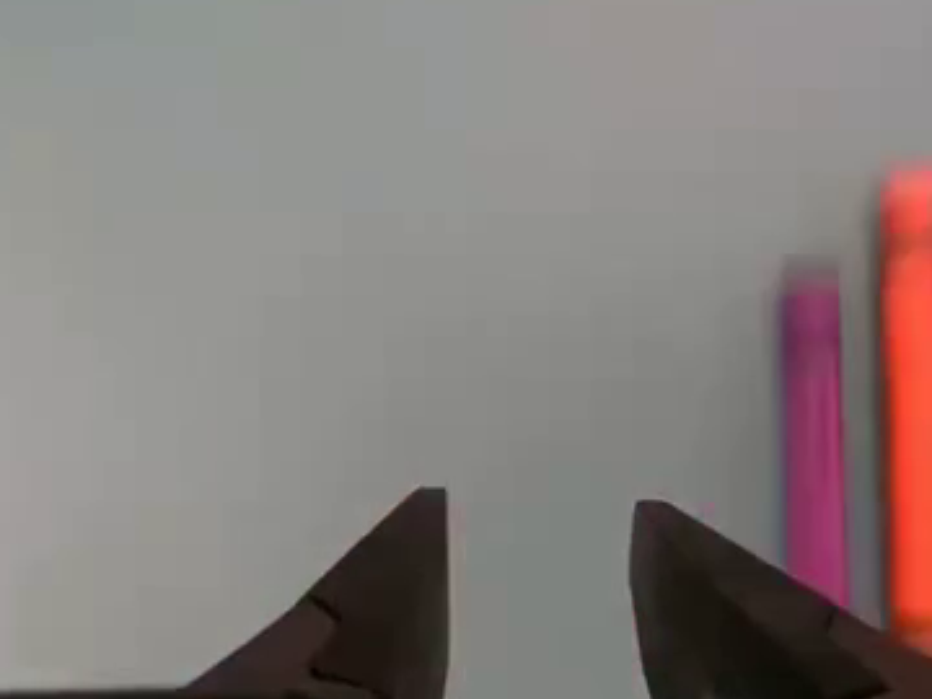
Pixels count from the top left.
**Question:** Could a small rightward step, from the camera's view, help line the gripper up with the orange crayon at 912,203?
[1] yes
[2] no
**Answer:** 1

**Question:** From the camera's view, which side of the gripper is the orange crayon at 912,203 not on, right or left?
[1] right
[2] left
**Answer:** 2

